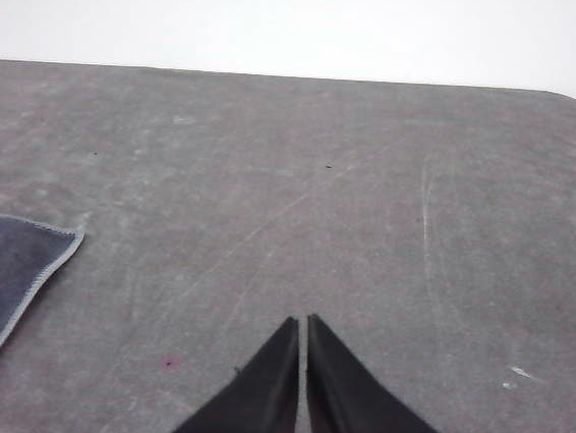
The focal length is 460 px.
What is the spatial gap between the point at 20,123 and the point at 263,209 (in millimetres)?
307

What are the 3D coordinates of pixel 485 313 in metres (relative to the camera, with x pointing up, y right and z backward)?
(-0.062, 0.128, -0.293)

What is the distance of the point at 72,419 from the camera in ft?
0.732

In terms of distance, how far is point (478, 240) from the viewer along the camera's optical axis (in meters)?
0.361

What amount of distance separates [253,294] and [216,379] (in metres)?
0.067

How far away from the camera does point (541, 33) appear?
0.659 m

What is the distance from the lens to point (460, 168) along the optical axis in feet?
1.530

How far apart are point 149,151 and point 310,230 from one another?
0.672 feet

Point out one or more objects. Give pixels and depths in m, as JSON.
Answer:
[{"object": "cloth", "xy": [8, 274], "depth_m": 0.296}]

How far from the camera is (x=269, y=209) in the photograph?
1.269 ft

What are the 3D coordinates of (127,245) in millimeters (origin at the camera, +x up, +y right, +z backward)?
(-21, -116, -338)

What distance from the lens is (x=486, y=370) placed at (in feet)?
0.838

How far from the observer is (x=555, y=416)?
23.2cm

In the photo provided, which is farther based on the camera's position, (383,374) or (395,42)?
(395,42)

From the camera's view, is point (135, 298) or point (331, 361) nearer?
point (331, 361)

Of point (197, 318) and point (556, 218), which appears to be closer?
point (197, 318)

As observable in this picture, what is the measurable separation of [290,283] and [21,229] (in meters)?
0.194

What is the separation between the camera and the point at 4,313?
0.895 feet
